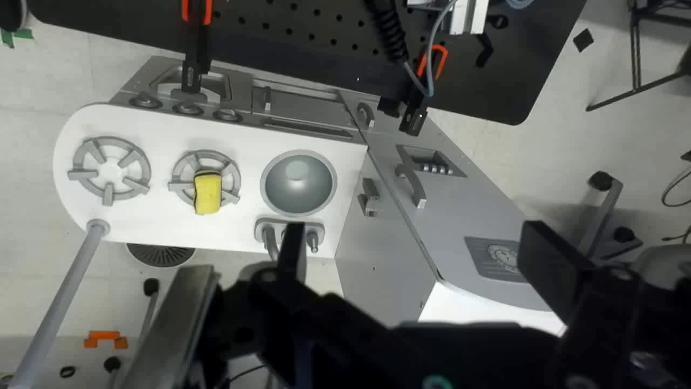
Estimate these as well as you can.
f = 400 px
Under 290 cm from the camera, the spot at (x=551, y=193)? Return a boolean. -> true
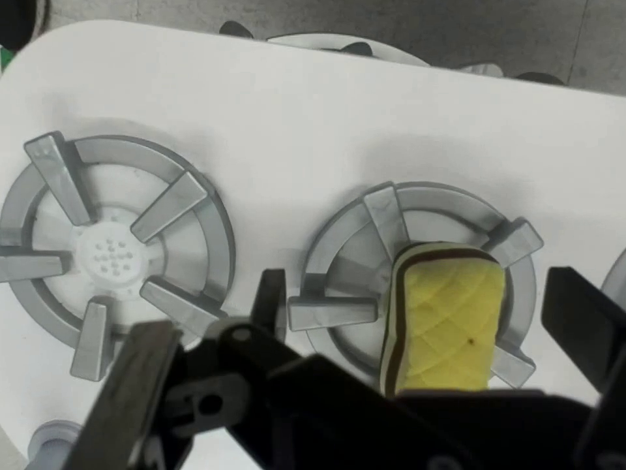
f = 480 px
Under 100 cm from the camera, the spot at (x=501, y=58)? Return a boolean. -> true
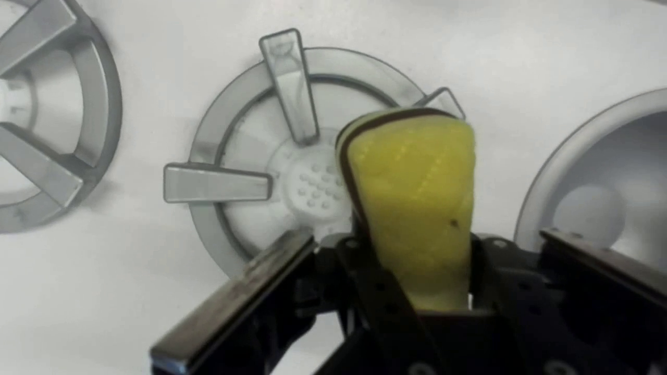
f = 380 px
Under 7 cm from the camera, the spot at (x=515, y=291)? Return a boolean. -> false
